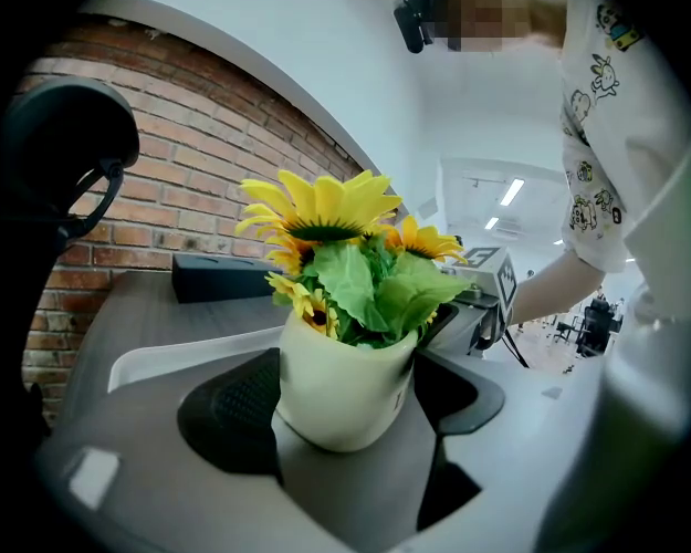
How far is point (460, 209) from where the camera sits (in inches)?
159.51

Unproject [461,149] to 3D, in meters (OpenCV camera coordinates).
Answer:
(1.203, -1.313, 1.261)

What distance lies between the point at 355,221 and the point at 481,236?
623.6cm

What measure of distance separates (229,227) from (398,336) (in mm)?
573

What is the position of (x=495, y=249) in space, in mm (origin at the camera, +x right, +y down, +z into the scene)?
(186, -33, 164)

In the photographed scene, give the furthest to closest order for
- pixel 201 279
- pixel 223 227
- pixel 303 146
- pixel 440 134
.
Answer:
pixel 440 134, pixel 303 146, pixel 223 227, pixel 201 279

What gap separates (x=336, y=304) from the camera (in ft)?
0.317

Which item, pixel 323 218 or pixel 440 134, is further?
pixel 440 134

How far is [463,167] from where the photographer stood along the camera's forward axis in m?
1.443

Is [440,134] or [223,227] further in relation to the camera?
[440,134]

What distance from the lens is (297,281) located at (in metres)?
0.102

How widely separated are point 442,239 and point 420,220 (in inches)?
72.09

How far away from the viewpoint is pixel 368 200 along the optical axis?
0.295 ft

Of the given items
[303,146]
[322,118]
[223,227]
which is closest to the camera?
[223,227]

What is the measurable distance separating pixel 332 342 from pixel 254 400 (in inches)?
2.18

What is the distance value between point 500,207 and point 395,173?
4443 millimetres

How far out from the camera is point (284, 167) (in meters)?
0.550

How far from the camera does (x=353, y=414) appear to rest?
9.2cm

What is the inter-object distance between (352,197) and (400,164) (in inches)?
53.93

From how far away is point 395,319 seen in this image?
98mm

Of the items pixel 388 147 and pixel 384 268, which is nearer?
pixel 384 268

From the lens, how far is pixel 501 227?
4029 mm

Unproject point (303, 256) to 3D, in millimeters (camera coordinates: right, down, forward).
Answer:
(-27, -13, 104)
